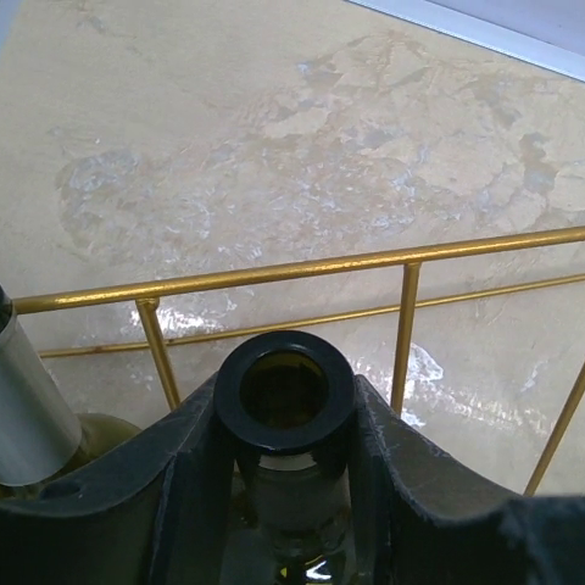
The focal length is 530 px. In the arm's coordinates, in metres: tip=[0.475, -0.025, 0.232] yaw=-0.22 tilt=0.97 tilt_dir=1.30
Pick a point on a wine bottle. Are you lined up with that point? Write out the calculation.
Wine bottle: pixel (283, 384)
Where the gripper would land if lowered vertically: (290, 383)
Offset right in the image ≈ -0.002 m
Offset up in the image ≈ 0.001 m
Image right, in the arm's axes = (cos(yaw), sin(yaw)) = (cos(-0.22), sin(-0.22)) = (0.976, -0.218)
Image up, in the arm's axes = (-sin(yaw), cos(yaw)) = (0.218, 0.976)
Move = offset right × image right + offset up × image up = -0.002 × (0.976, -0.218) + 0.001 × (0.218, 0.976) = (-0.002, 0.001) m
Target = tip + move = (0.475, -0.025) + (-0.002, 0.001) = (0.473, -0.024) m
Distance to move = √((-0.002)² + 0.001²) = 0.002 m
Lined up (within 0.02 m)? 0.002 < 0.02, so yes
